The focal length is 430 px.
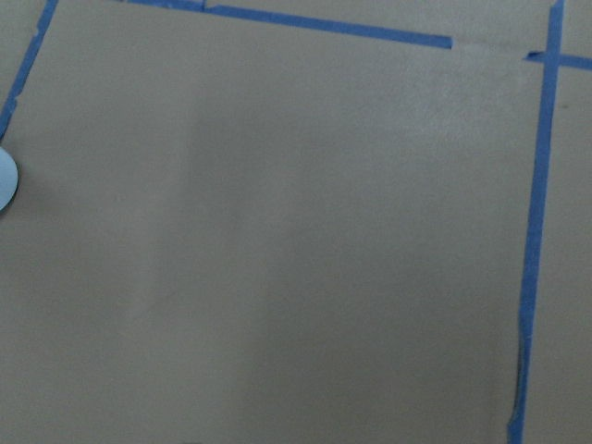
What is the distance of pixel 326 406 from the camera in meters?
0.27

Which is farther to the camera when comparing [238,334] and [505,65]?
[505,65]

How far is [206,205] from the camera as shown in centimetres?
30.1

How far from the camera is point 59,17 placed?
34.6cm

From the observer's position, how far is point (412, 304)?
0.28 metres

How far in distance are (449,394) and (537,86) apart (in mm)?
223

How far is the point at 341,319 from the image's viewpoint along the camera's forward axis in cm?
27.7

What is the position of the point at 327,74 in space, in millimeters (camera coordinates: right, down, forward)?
(23, -109, 319)

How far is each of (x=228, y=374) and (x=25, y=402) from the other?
135 millimetres

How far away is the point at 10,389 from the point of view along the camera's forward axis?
280mm

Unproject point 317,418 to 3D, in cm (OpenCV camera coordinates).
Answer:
(1.3, 12.2, 26.4)

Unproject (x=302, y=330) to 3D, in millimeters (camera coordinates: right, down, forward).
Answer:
(3, 71, 277)

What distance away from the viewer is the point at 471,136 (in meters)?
0.30

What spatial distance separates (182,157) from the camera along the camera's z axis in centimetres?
31.1

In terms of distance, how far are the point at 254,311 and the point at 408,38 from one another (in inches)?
9.04

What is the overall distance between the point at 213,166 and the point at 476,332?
0.684 feet

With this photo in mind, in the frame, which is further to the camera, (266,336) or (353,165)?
(353,165)

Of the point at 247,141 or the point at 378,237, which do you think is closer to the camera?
the point at 378,237

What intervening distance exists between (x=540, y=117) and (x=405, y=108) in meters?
0.09

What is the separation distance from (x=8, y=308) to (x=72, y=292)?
0.05m

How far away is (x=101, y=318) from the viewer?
287mm
